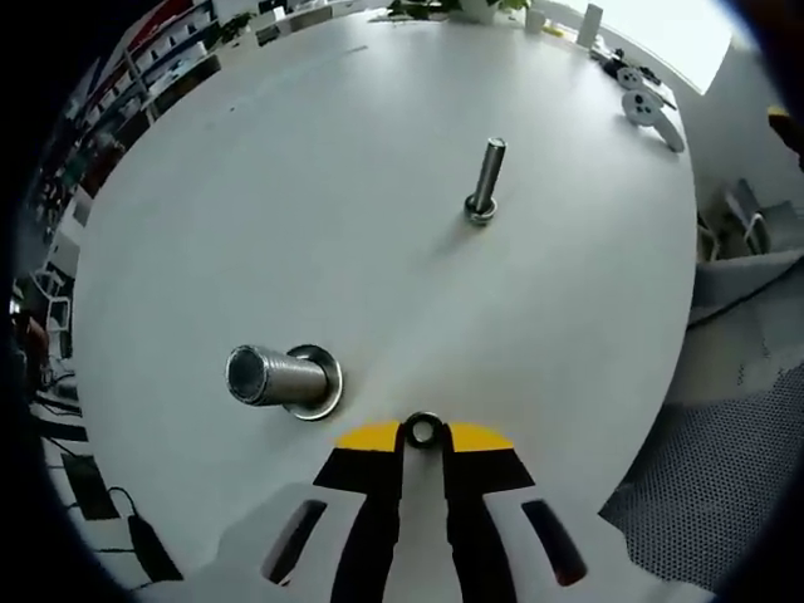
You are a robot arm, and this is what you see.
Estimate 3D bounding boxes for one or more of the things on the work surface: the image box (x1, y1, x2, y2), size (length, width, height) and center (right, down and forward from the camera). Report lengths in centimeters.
1. silver metal bolt: [226, 345, 343, 421]; [3.5, 2.4, 6.7]; [-4.2, 3.3, 10.0] cm
2. silver metal bolt: [465, 138, 506, 224]; [1.8, 1.3, 6.1]; [4.6, -6.2, 13.0] cm

